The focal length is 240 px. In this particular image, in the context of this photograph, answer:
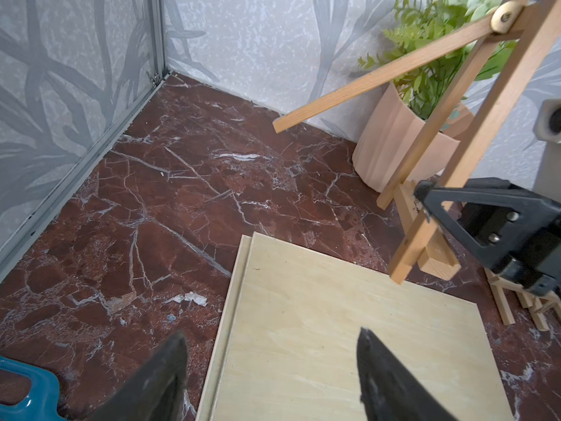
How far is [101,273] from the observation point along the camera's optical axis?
30.2cm

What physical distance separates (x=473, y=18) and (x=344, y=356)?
485 mm

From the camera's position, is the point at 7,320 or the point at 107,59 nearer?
the point at 7,320

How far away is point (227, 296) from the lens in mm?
337

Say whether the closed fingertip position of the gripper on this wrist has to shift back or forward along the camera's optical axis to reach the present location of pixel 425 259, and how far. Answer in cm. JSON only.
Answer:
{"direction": "forward", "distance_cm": 13.7}

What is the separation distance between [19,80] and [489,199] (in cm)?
53.2

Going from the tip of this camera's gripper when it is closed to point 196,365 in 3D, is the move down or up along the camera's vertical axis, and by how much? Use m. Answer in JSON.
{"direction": "down", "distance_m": 0.130}

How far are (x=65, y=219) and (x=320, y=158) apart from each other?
1.598 ft

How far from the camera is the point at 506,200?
199 mm

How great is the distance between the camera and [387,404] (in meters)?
0.072

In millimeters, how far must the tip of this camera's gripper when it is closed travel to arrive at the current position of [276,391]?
264

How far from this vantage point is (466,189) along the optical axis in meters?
0.215

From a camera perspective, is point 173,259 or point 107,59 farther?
point 107,59

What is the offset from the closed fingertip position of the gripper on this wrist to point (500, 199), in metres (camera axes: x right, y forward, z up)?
(0.184, 0.105, 0.058)

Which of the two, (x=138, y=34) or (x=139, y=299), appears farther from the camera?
(x=138, y=34)

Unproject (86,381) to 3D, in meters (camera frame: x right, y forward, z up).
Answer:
(-0.212, 0.248, -0.174)

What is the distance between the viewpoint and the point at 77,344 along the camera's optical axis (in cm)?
26.0

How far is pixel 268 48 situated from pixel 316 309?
528 millimetres

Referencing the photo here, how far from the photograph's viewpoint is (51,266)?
0.942 ft

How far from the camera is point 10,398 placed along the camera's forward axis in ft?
0.729

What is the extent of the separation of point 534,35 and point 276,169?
1.248 ft

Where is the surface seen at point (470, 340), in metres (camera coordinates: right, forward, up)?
(0.338, 0.437, -0.217)

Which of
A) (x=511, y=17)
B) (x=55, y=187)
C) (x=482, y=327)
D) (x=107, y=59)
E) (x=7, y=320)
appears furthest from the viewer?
(x=482, y=327)

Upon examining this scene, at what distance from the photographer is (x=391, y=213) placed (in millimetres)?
551

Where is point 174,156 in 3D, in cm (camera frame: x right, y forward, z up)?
(-20.1, 43.5, 9.5)

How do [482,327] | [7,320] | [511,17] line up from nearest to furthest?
[511,17], [7,320], [482,327]

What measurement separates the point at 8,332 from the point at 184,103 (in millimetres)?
449
